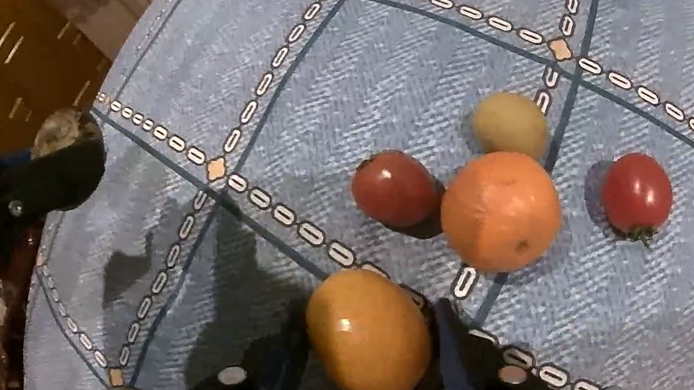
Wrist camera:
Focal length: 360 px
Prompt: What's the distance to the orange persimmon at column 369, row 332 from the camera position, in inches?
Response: 3.9 in

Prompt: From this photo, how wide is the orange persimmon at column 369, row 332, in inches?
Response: 1.7 in

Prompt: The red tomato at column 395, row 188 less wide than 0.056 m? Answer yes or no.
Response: yes

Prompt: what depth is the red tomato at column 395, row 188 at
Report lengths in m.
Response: 0.118 m

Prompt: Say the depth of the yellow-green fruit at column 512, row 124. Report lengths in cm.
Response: 11.4 cm

